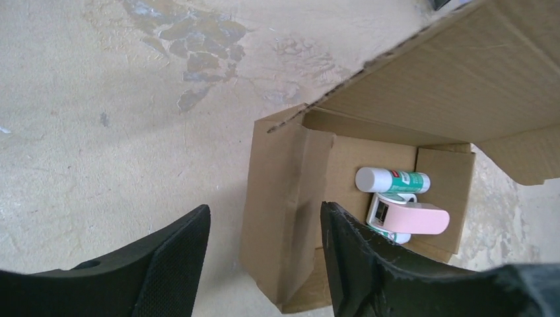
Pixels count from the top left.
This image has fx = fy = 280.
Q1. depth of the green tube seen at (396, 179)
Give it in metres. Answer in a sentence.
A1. Measured from the camera, the green tube seen at (396, 179) is 0.225 metres away.

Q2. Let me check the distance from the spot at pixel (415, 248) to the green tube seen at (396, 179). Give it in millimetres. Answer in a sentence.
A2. distance from the spot at pixel (415, 248) to the green tube seen at (396, 179) is roughly 74 millimetres

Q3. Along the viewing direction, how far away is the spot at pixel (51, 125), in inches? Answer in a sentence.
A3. The camera sees the spot at pixel (51, 125) at a depth of 7.1 inches.

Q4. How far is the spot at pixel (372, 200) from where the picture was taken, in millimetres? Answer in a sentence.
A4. The z-distance from the camera to the spot at pixel (372, 200) is 227 millimetres.

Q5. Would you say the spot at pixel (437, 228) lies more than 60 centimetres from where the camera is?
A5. no

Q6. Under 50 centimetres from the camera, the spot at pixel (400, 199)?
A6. yes

